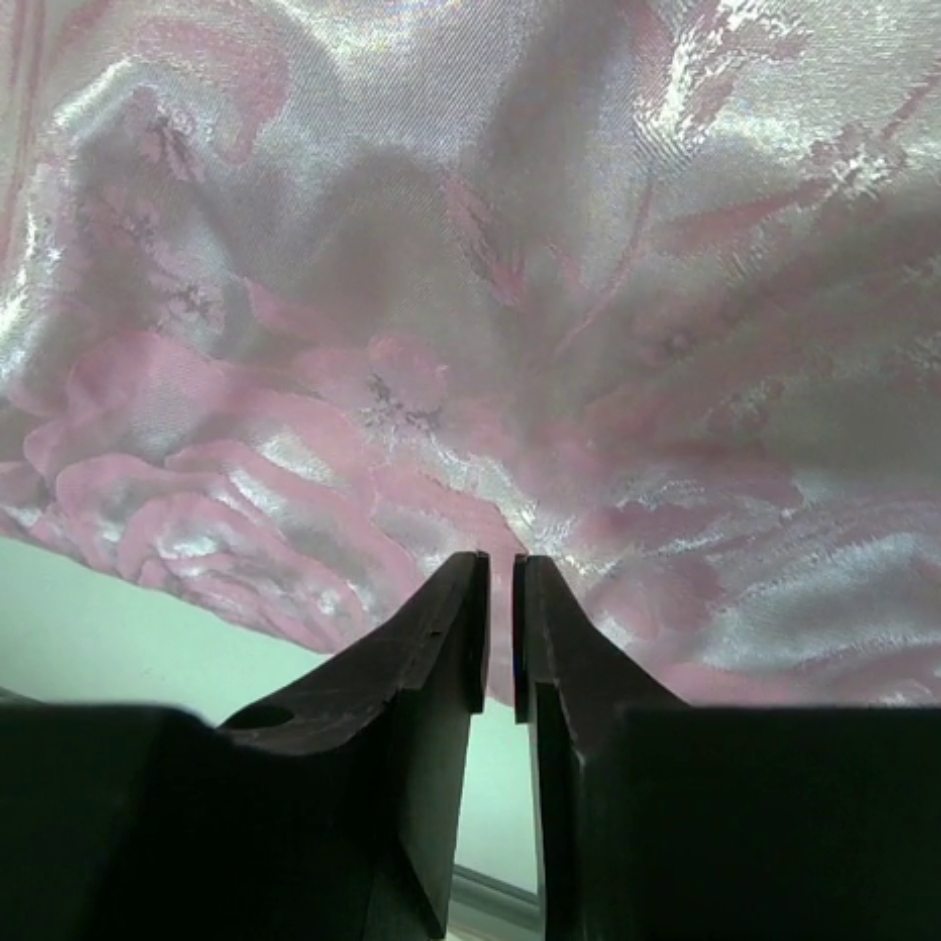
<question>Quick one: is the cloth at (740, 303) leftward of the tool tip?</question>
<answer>no</answer>
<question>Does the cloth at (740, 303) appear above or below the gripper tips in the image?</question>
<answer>above</answer>
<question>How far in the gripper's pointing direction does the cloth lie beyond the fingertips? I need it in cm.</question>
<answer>2</answer>
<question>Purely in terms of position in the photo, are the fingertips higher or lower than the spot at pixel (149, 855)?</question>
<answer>higher</answer>
